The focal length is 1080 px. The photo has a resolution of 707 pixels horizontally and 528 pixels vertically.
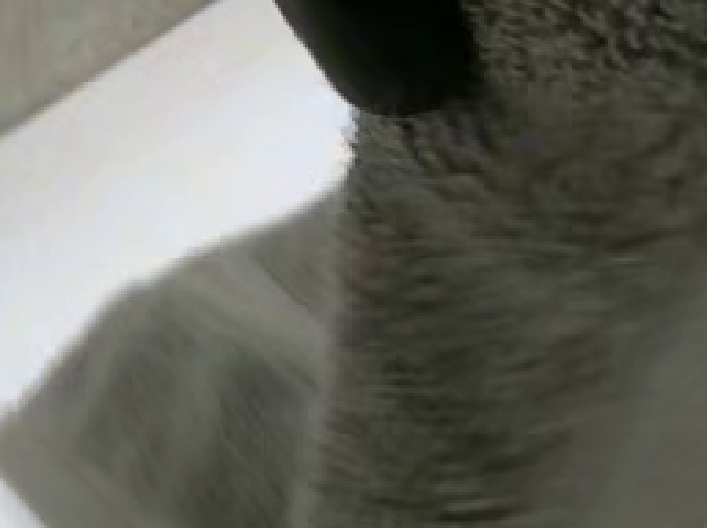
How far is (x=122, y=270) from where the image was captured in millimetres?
428

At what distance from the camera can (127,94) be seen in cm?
62.1

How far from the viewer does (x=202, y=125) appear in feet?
1.723

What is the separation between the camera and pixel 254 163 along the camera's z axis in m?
0.458

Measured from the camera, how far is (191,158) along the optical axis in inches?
19.46

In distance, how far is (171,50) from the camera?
0.658 meters

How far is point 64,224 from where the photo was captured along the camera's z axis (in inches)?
19.40
